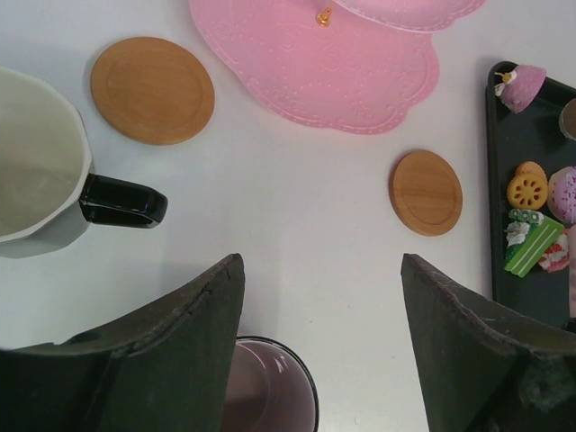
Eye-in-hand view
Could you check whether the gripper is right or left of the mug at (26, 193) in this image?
right
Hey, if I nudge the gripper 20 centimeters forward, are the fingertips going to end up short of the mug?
no
